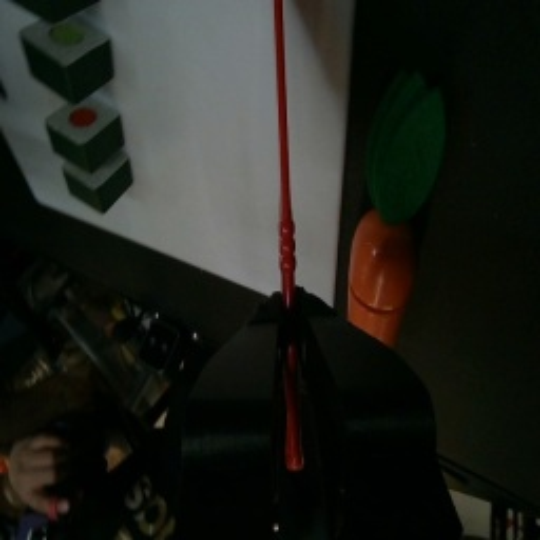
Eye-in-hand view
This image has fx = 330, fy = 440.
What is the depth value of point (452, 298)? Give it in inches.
That's 7.6 inches.
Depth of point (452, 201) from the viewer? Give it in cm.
That's 16.3 centimeters.
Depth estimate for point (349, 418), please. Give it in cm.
Its depth is about 7.4 centimeters.
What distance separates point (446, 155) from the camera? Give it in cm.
15.2 centimeters.
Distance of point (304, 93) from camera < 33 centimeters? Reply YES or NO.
YES
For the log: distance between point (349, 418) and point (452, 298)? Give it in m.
Just about 0.149 meters.
